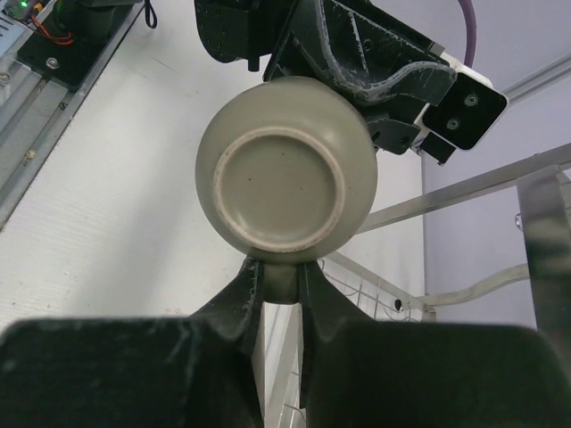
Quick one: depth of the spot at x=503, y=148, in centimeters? Approximately 75.5 cm
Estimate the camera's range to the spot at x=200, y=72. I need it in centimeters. Approximately 56.4 cm
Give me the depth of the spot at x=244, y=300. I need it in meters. Approximately 0.090 m
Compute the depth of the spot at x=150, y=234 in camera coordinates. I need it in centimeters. Approximately 43.7 cm
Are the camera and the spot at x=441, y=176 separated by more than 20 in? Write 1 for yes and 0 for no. 1
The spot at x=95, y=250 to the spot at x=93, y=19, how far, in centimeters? Approximately 29.1 cm
